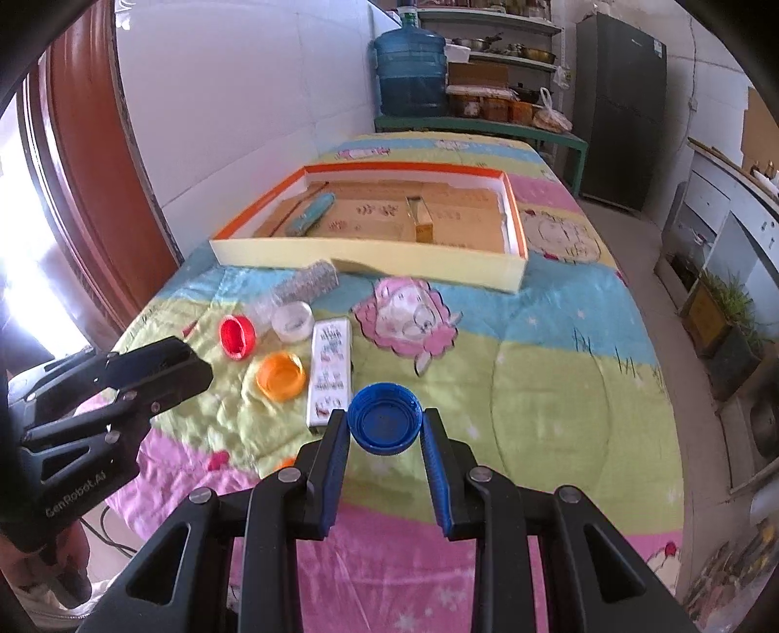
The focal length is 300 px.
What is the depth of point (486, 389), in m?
0.168
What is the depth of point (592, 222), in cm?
136.8
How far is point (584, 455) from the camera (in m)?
0.133
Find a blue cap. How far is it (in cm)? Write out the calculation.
Position in the image: (385, 418)
Opposite edges: (384, 382), (384, 456)
Span in the image = 456 − 382 = 74 px
Actual span ≈ 3.1 cm
Distance from the camera = focal length × actual span ÷ span in the image = 300 × 3.1 ÷ 74 = 12.6 cm
